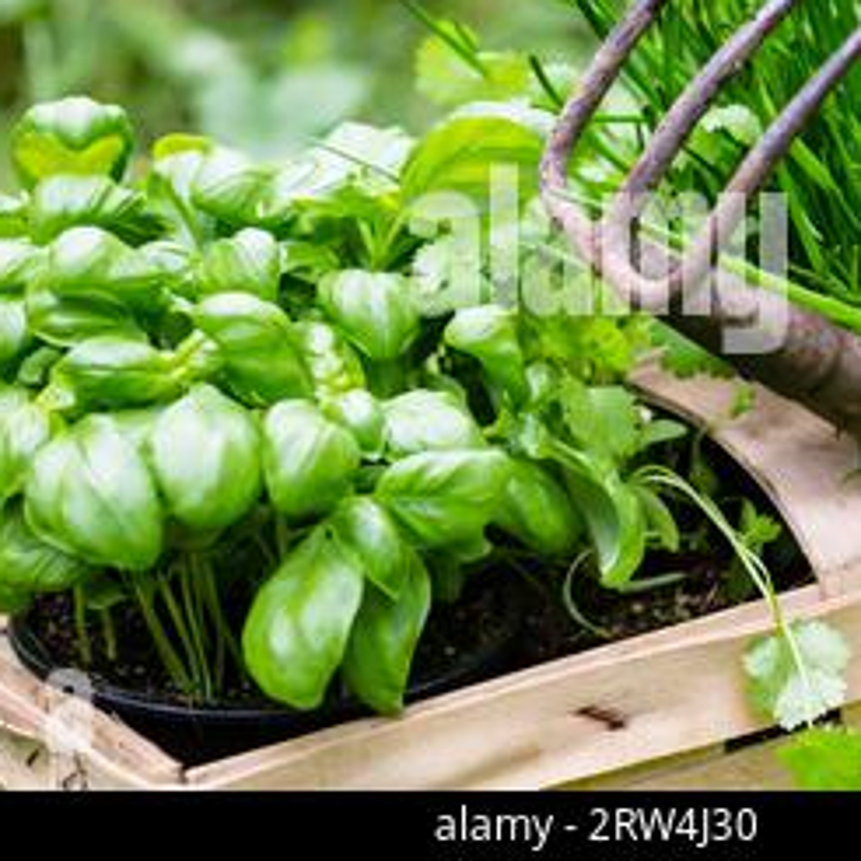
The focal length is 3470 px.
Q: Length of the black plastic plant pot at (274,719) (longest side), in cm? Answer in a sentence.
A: In the real world, the longest dimension of the black plastic plant pot at (274,719) is about 12.4 cm.
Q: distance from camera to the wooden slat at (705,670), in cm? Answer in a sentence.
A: From where the picture was taken, the wooden slat at (705,670) is about 89.4 cm away.
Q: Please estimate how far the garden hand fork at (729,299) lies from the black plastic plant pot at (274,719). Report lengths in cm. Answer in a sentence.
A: A string stretched from the garden hand fork at (729,299) to the black plastic plant pot at (274,719) would measure 15.7 cm.
